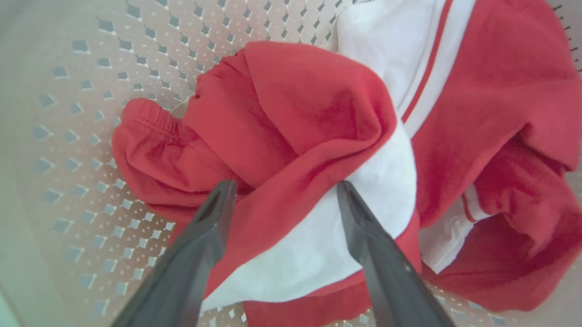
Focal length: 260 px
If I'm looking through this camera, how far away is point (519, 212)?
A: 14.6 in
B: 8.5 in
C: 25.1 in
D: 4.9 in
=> D
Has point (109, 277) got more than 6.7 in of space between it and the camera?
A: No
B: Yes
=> A
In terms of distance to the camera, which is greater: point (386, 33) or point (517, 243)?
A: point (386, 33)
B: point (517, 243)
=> A
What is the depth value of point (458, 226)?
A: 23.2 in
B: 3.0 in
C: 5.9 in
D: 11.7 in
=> C
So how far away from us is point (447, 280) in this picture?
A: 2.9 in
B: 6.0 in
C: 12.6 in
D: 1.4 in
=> B
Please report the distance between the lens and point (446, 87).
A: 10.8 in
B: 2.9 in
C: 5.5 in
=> C
